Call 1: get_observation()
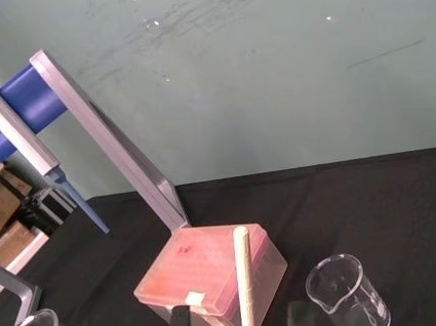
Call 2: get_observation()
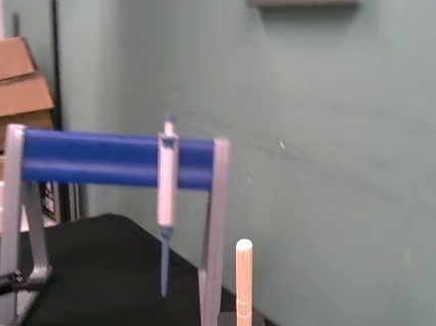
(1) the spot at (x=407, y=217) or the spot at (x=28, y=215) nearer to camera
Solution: The spot at (x=28, y=215)
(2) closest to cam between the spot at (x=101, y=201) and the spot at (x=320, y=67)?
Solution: The spot at (x=320, y=67)
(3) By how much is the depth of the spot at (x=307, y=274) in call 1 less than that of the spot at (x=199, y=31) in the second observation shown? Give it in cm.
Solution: 72.6 centimeters
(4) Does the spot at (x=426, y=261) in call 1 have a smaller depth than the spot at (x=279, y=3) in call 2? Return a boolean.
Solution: True
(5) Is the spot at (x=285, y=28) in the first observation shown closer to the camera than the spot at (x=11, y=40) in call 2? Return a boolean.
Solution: True
